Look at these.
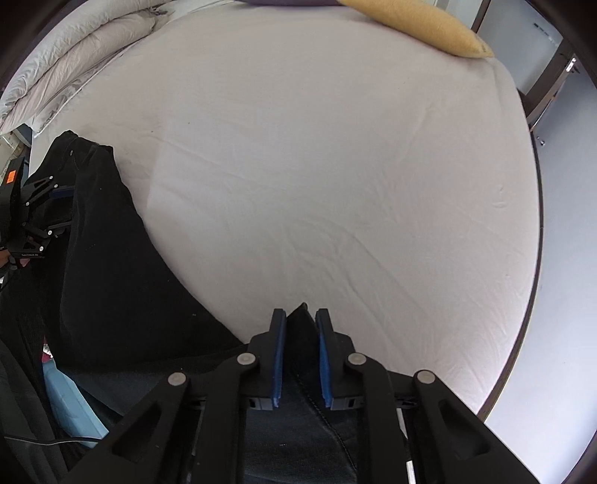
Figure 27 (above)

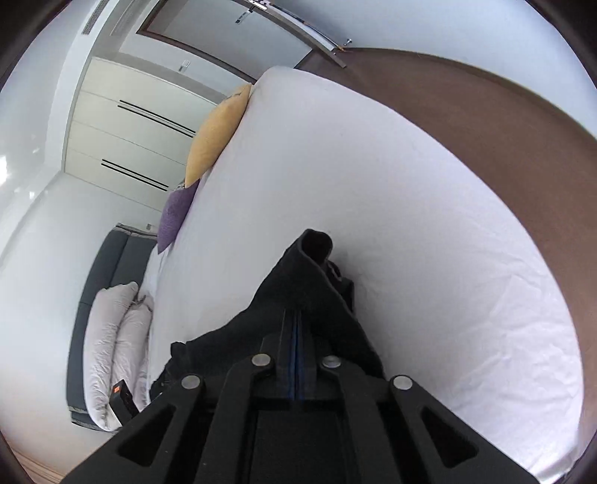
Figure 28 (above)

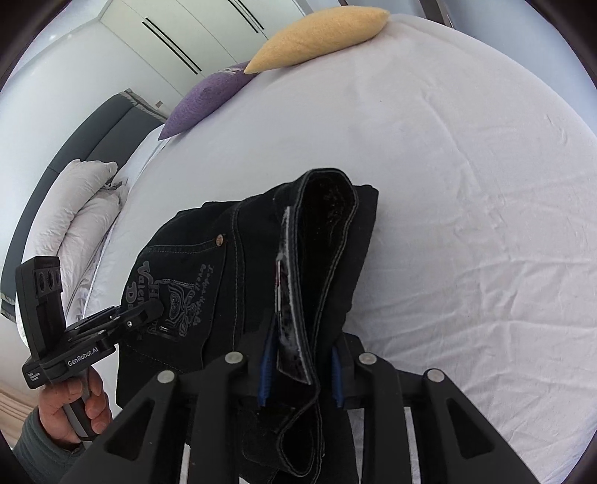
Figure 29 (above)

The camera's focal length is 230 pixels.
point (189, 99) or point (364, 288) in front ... point (364, 288)
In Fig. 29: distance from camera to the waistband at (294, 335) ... 8.6 cm
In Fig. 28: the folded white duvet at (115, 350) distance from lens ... 90.8 cm
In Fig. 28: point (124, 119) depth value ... 150.9 cm
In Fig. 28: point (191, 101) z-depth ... 166.6 cm
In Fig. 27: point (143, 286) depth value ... 17.4 cm
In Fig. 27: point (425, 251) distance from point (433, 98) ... 25.9 cm
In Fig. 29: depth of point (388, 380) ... 6.3 cm
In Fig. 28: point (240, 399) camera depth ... 6.0 cm
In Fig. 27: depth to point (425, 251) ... 17.1 cm
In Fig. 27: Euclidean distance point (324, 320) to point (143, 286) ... 16.9 cm
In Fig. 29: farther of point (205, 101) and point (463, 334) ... point (205, 101)
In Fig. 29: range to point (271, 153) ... 26.1 cm
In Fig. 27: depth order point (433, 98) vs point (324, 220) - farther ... point (433, 98)
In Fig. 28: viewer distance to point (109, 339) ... 90.0 cm
